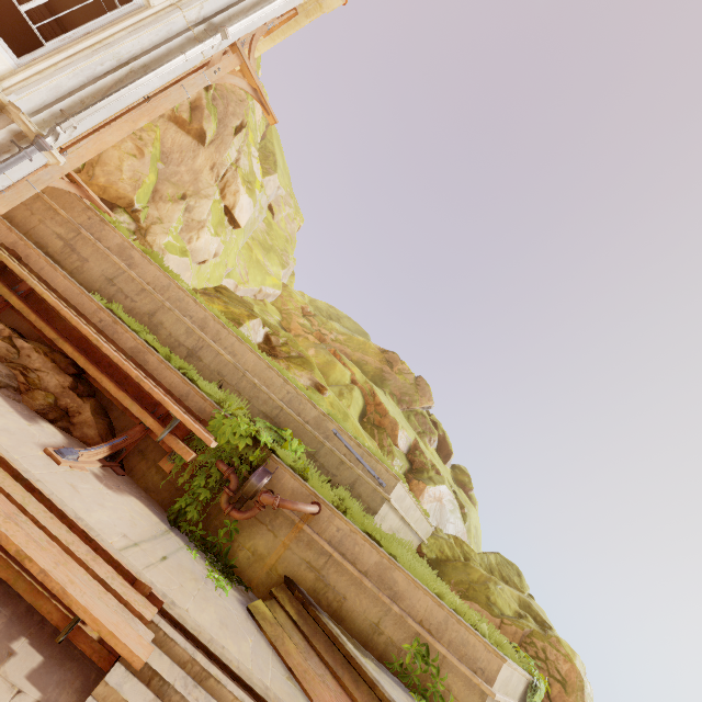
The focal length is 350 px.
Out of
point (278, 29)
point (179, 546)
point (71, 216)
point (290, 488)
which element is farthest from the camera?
point (278, 29)

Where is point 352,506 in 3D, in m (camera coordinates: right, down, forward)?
(0.04, 3.36, 7.59)

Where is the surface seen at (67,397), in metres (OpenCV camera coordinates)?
(-5.13, 0.84, 6.36)

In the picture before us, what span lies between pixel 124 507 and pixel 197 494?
125 cm

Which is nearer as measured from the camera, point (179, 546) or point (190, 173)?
point (179, 546)

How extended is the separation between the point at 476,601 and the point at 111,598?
10.3 meters

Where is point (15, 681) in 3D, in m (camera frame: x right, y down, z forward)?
(-2.85, 2.81, 2.98)

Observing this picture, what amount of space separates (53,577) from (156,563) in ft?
5.42

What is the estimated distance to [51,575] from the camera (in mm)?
3244

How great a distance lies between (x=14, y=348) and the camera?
20.9 feet

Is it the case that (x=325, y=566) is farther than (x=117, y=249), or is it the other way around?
(x=117, y=249)

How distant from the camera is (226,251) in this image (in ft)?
50.5

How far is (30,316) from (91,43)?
530cm

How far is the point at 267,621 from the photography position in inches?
212

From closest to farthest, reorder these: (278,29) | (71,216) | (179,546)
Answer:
(179,546) < (71,216) < (278,29)

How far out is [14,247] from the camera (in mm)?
7750

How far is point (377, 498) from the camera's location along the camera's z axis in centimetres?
895

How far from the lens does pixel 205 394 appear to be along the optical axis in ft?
25.0

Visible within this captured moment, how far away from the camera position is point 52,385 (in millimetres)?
6340

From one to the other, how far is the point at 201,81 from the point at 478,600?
51.5 feet

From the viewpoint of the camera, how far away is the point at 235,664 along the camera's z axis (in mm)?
4043

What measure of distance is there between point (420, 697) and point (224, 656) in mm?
3792
